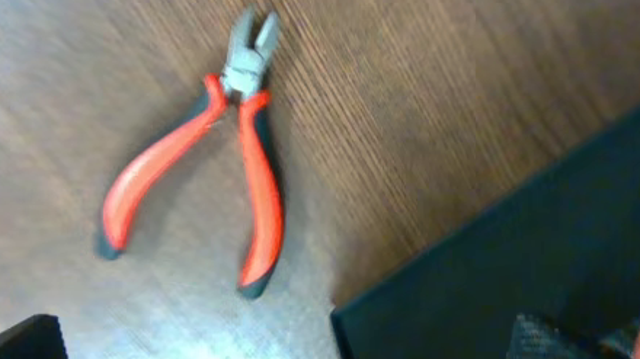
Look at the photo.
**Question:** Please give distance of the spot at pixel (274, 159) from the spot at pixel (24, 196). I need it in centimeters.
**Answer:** About 9.9 centimeters apart.

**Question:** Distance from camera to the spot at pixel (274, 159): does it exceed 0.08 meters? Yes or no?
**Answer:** Yes

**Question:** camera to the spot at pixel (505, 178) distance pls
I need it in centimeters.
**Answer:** Depth: 20.1 centimeters.

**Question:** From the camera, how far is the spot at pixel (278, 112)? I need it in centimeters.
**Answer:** 18.2 centimeters.

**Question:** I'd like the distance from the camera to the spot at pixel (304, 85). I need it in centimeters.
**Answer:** Its depth is about 18.0 centimeters.

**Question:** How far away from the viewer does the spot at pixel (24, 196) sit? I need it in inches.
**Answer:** The spot at pixel (24, 196) sits about 7.0 inches away.

